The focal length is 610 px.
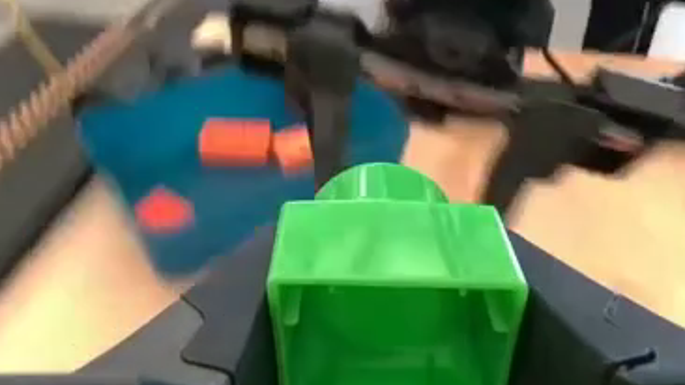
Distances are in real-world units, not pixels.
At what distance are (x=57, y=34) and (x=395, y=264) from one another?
2958mm

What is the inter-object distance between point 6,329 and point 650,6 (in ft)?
2.890

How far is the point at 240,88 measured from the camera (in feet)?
1.977

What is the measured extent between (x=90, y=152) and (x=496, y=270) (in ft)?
1.612

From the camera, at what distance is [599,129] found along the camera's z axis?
0.236 metres

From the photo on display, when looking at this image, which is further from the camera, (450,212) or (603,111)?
(603,111)

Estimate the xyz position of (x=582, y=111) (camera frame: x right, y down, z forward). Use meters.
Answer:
(0.089, -0.030, 0.226)

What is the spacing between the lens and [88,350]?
1.395 ft

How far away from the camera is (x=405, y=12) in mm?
237

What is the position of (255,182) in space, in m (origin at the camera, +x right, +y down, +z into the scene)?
(-0.081, -0.010, 0.561)

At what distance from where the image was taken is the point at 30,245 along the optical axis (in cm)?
49.0

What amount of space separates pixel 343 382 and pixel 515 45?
0.628 feet

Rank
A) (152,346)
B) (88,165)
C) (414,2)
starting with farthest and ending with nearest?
(88,165), (414,2), (152,346)

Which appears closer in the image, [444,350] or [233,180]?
[444,350]

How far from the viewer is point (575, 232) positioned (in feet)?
1.702

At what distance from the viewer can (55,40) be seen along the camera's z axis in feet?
8.482

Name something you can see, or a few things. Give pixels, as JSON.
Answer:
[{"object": "round stud", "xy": [375, 187]}]

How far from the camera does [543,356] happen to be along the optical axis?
0.074m
